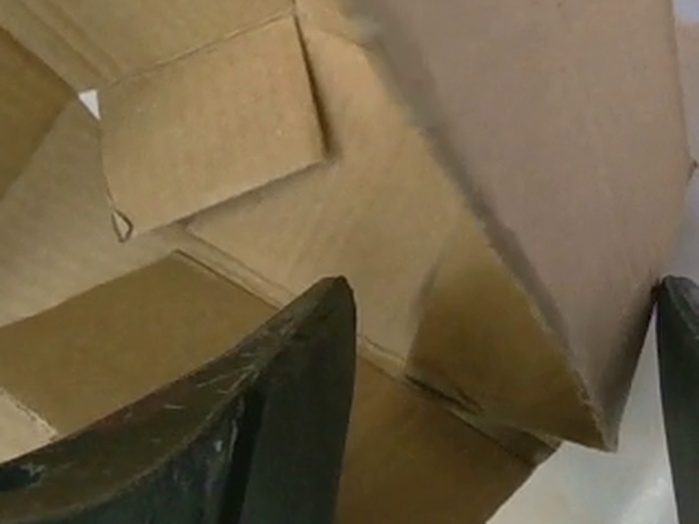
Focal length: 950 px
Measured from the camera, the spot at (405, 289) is 0.178 m away.
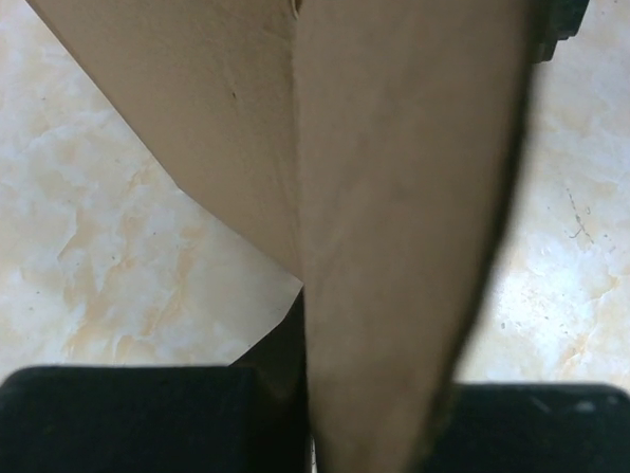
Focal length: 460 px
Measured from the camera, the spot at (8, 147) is 0.245 m away.
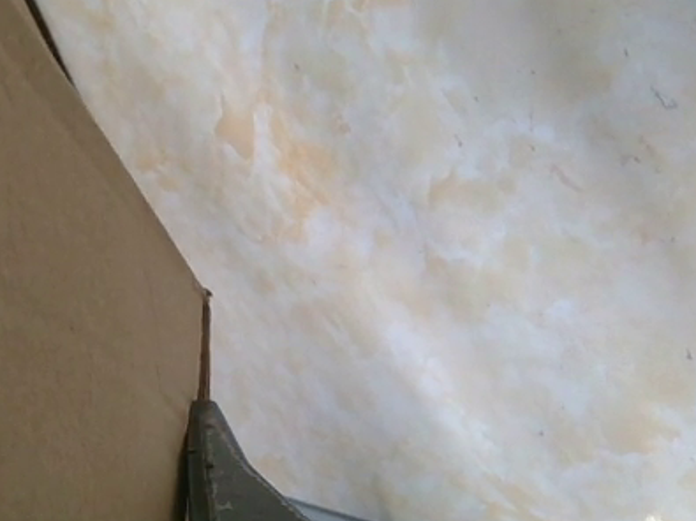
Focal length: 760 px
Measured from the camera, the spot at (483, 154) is 0.249 m away.
